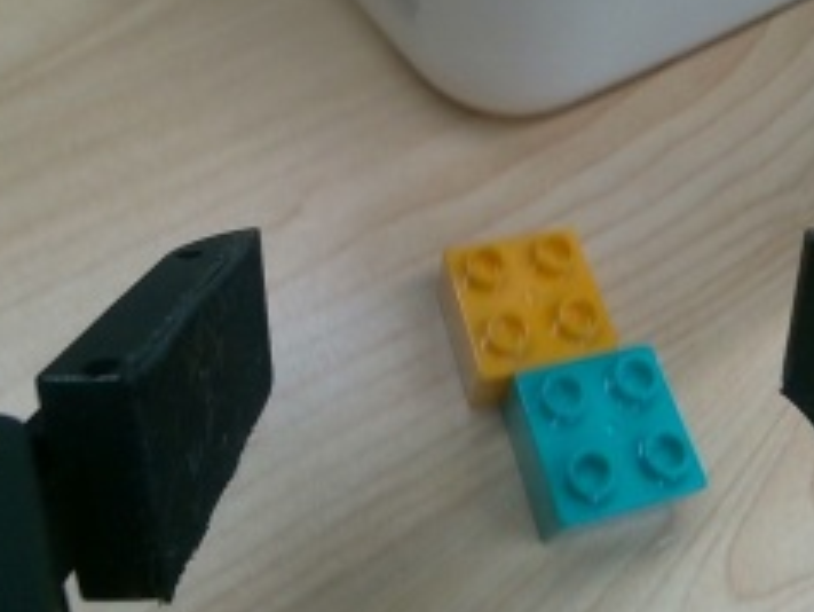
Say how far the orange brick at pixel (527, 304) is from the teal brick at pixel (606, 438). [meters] Approximately 0.032m.
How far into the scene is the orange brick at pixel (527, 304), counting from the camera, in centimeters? Approximately 16.3cm.
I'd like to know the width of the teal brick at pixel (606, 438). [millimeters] Approximately 34mm.
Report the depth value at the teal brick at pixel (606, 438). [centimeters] Approximately 14.9cm.
